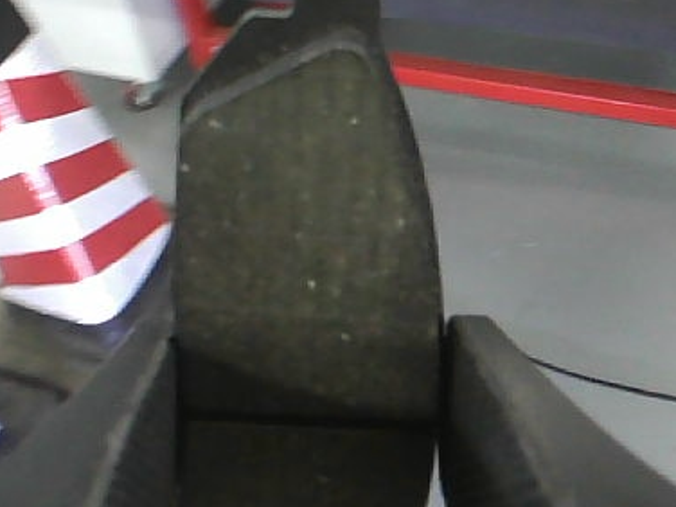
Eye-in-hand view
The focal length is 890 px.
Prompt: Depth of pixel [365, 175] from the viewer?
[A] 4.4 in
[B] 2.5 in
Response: A

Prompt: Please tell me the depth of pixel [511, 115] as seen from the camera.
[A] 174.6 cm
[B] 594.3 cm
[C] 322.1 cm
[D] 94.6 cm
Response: A

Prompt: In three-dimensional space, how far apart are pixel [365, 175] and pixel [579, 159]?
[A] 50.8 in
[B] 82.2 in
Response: A

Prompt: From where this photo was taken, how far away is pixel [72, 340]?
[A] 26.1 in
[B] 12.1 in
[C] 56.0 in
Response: C

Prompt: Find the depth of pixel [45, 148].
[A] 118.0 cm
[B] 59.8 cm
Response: A

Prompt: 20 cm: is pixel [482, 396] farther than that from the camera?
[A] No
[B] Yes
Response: A

